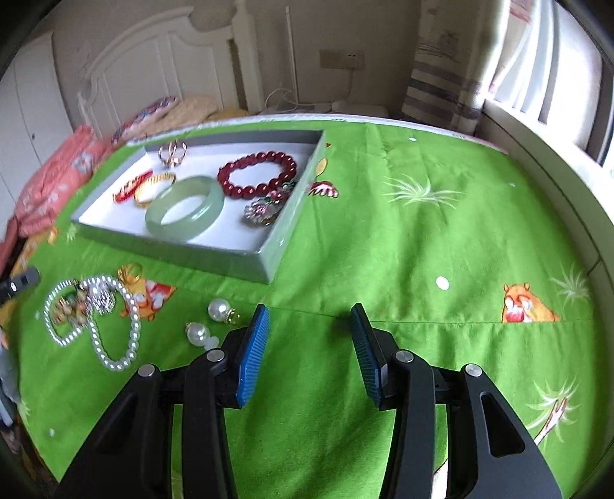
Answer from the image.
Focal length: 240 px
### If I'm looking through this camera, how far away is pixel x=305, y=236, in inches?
6.7

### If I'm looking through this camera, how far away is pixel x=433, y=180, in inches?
8.2

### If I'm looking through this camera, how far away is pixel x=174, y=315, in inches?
5.3

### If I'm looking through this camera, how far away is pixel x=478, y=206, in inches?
7.1

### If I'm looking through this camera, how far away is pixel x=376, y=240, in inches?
6.3

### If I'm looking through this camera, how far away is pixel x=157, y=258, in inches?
6.4

